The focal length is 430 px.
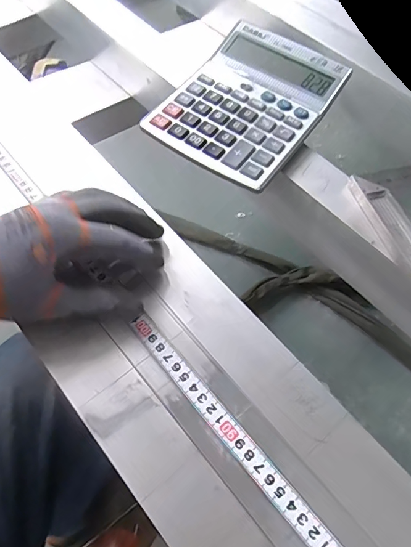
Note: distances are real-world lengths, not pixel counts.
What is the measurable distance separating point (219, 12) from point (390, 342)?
80.5 cm

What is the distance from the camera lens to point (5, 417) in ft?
1.374

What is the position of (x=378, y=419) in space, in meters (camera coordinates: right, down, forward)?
(0.377, 0.318, 0.935)

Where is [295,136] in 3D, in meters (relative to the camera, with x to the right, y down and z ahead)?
(0.091, -0.138, 0.431)

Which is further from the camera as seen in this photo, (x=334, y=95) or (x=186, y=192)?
(x=186, y=192)

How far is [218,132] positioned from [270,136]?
0.052 m

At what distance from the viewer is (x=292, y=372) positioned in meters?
0.326

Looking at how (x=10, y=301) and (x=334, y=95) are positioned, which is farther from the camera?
(x=334, y=95)

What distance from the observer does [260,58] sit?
1.583 feet

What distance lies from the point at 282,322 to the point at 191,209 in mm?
410

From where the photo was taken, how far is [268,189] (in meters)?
1.229

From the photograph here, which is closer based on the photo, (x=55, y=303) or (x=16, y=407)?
(x=55, y=303)

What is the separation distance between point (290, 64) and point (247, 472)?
416mm

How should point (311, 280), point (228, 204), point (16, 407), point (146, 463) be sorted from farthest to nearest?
point (228, 204)
point (311, 280)
point (16, 407)
point (146, 463)

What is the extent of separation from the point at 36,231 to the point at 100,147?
0.805 meters

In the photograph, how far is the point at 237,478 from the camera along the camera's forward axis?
286mm

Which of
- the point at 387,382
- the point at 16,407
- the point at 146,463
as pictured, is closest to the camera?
the point at 146,463

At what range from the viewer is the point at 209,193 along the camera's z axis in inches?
47.46

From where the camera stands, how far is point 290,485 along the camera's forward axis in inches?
11.20

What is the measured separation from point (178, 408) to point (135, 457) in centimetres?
4.3

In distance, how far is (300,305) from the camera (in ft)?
3.612

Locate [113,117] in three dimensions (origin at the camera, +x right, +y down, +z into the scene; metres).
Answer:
(-0.127, -0.216, 0.592)

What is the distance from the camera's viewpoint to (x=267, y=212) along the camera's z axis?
1.266m
